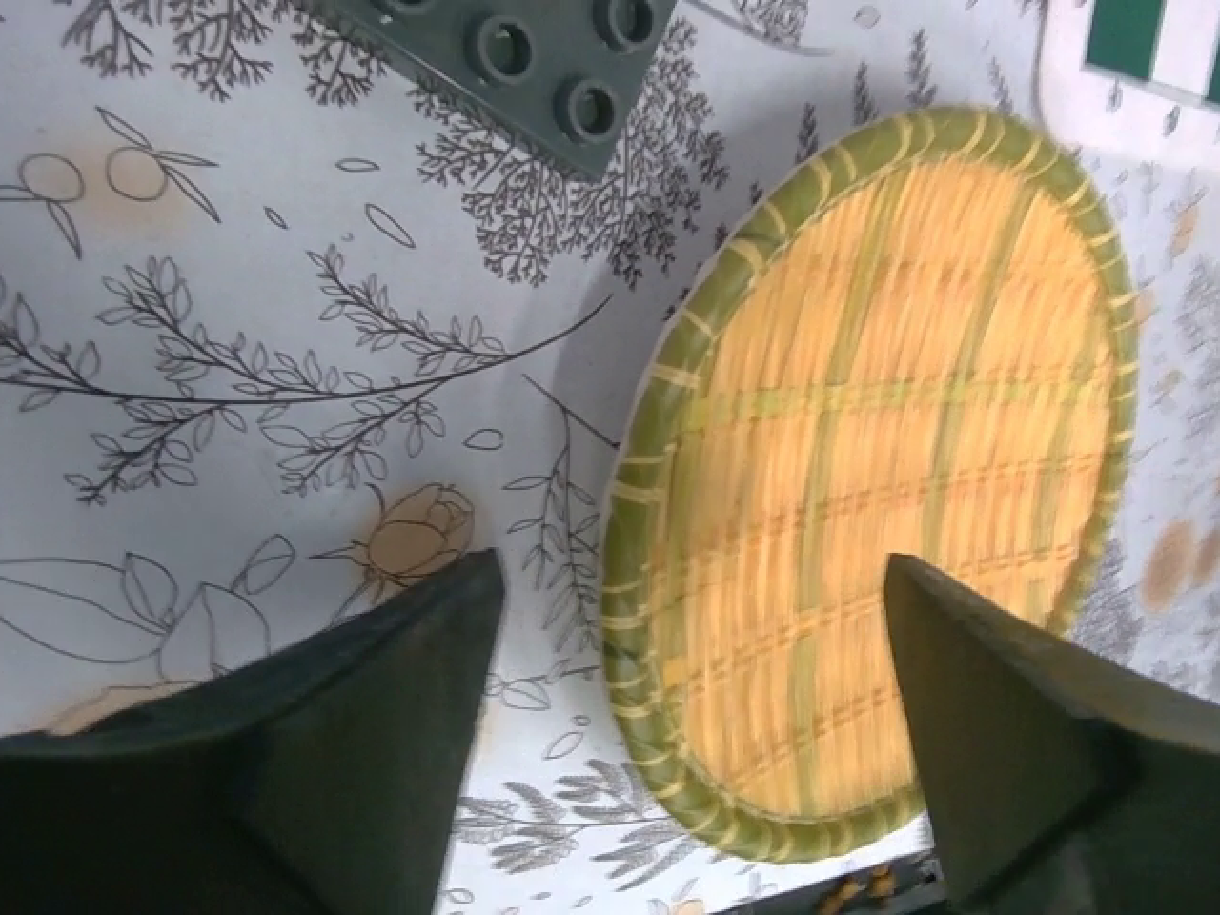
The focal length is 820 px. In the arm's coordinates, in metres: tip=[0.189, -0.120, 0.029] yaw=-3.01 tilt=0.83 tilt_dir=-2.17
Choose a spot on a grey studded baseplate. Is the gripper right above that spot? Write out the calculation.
Grey studded baseplate: at (540, 61)
Spot straight below the gripper: (664, 559)
Gap right in the picture ≈ -0.018 m
Gap up in the picture ≈ 0.084 m
Picture right, in the arm's axes = (cos(yaw), sin(yaw)) = (cos(-3.01), sin(-3.01)) = (-0.991, -0.131)
Picture up, in the arm's axes = (-sin(yaw), cos(yaw)) = (0.131, -0.991)
Move = gap right × picture right + gap up × picture up = -0.018 × (-0.991, -0.131) + 0.084 × (0.131, -0.991) = (0.029, -0.081) m
New position = tip + move = (0.189, -0.120) + (0.029, -0.081) = (0.218, -0.201) m
Length of the move = √(0.029² + (-0.081)²) = 0.086 m
Lined up (within 0.02 m)? 0.086 ≥ 0.02, so no
